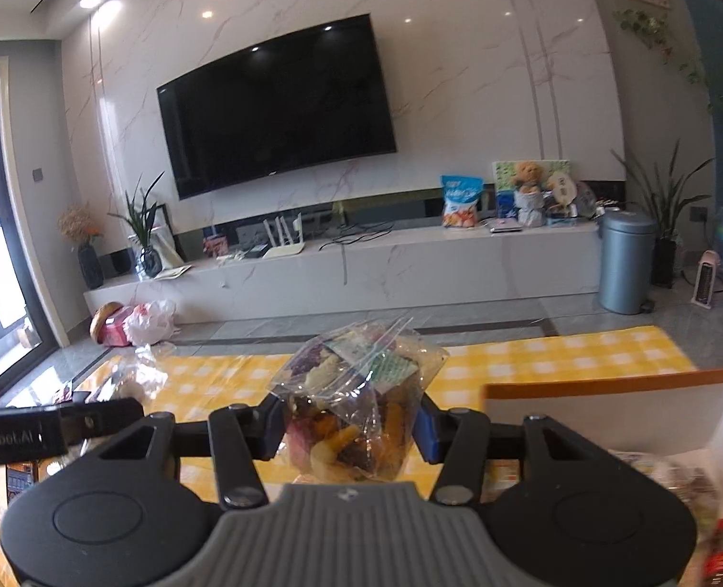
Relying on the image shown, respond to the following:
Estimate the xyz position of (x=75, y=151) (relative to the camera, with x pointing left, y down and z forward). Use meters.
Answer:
(2.074, -1.073, 1.840)

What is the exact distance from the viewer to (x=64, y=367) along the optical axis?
5.358ft

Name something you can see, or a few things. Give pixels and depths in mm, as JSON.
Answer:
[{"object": "dried fruit bag", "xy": [355, 396], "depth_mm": 116}]

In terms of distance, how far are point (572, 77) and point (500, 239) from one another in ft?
3.06

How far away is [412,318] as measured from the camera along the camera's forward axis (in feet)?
4.99

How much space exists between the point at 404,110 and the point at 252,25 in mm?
933

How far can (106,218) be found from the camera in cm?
201.3

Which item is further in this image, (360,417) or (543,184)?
(543,184)

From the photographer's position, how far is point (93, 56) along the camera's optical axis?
153.0 centimetres

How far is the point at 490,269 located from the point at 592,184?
2.418ft

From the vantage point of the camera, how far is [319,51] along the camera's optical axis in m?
1.34

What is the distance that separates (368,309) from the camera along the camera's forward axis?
1641 mm

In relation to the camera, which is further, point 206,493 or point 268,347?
point 268,347

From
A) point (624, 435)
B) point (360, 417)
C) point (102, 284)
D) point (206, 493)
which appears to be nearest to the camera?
point (360, 417)

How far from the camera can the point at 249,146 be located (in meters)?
1.59

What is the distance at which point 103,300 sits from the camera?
6.552ft

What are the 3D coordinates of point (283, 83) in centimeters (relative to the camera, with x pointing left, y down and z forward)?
(35.2, -97.7, 143.4)

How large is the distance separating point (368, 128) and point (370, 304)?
2.609 feet
